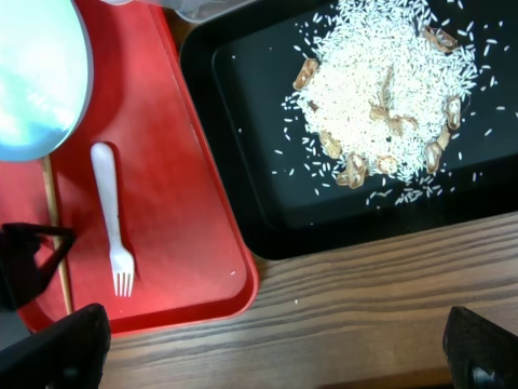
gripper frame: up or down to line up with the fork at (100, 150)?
down
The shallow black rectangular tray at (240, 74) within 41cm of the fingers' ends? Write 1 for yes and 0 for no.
1
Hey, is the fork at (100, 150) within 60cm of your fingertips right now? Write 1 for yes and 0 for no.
1
